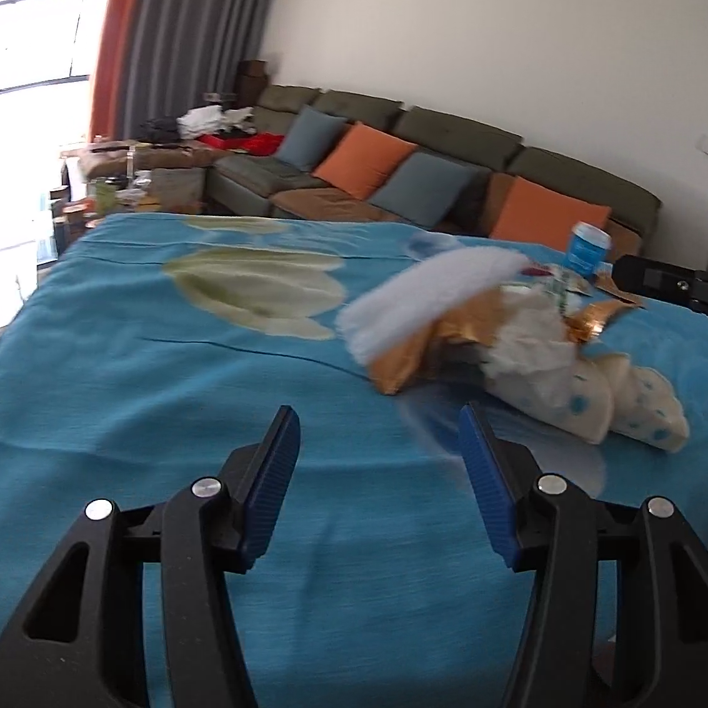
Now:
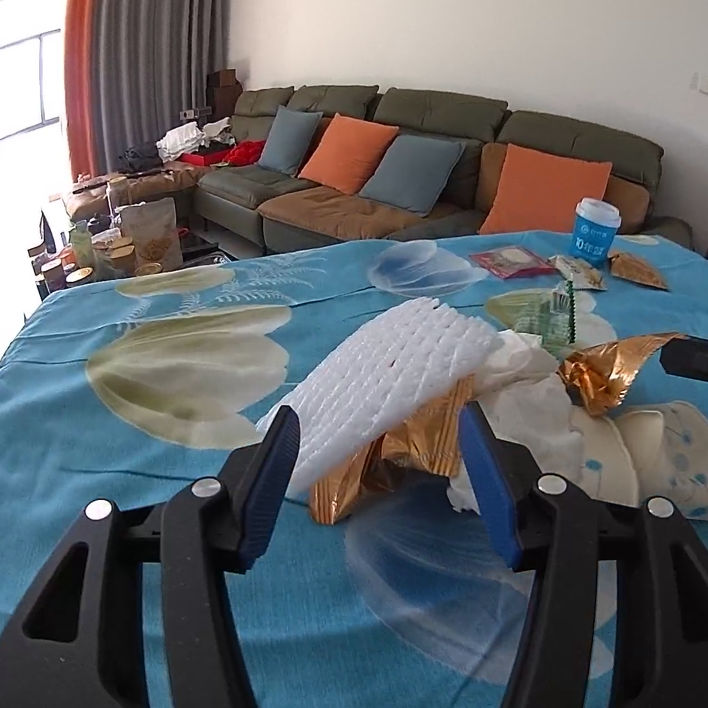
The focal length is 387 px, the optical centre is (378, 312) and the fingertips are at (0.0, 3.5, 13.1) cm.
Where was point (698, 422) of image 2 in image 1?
[660, 380]
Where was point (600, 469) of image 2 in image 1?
[585, 407]
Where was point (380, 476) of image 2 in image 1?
[430, 362]
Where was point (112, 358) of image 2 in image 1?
[190, 265]
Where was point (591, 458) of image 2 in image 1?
[577, 394]
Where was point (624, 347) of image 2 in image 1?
[598, 306]
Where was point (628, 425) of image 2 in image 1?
[603, 363]
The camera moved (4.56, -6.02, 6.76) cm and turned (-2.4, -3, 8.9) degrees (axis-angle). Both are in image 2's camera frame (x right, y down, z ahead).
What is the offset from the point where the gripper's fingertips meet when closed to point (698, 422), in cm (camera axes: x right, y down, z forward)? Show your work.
In image 1: (660, 380)
Lens distortion: too large to triangulate
Depth by eye ≈ 17.0 cm
Right of the camera ≈ 19.9 cm
Down from the camera ≈ 6.8 cm
From the fingertips = (right, down, depth) - fingertips = (19.9, 6.8, 17.0) - (0.0, 3.5, 13.1) = (19.9, 3.3, 3.9) cm
Would closing now pinch that exact spot? no
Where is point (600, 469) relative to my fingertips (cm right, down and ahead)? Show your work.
In image 1: (585, 407)
Lens distortion: too large to triangulate
Depth by eye ≈ 15.0 cm
Right of the camera ≈ 10.5 cm
Down from the camera ≈ 7.4 cm
From the fingertips = (right, down, depth) - fingertips = (10.5, 7.4, 15.0) - (0.0, 3.5, 13.1) = (10.5, 3.9, 1.9) cm
Would closing now pinch that exact spot? no
